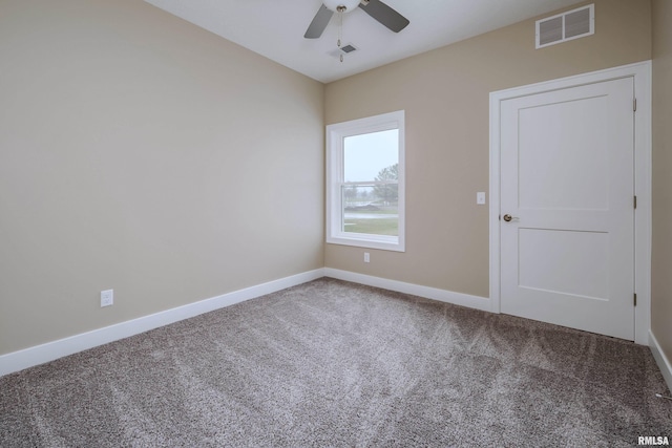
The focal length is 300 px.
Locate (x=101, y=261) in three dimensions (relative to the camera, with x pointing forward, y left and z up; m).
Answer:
(2.37, 1.84, -0.30)

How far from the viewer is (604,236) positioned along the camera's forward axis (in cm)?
247

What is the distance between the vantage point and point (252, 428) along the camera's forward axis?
149 centimetres

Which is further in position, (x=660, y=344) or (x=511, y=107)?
(x=511, y=107)

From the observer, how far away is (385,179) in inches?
154

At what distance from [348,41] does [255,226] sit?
2.21m

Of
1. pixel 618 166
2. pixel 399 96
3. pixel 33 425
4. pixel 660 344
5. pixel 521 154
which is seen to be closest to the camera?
pixel 33 425

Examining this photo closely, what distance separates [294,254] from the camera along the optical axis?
3.97 m

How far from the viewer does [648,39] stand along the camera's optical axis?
2.26m

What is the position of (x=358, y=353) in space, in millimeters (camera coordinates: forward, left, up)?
(2244, -168, -962)

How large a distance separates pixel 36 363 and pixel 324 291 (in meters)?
2.52

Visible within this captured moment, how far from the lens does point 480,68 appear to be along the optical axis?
300 centimetres

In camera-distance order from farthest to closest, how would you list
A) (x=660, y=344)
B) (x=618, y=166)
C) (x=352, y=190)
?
(x=352, y=190), (x=618, y=166), (x=660, y=344)

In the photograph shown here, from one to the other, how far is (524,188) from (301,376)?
255cm

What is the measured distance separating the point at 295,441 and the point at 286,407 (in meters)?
0.25

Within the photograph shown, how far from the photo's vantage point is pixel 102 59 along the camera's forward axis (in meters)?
2.33

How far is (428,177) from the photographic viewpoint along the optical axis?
11.1 feet

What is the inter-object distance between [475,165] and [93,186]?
3376 millimetres

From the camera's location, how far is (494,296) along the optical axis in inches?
118

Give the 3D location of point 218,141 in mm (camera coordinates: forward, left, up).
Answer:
(3096, 1202, 852)

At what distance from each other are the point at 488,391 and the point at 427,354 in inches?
20.0

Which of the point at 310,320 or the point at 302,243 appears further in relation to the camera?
the point at 302,243

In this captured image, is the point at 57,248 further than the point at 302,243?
No
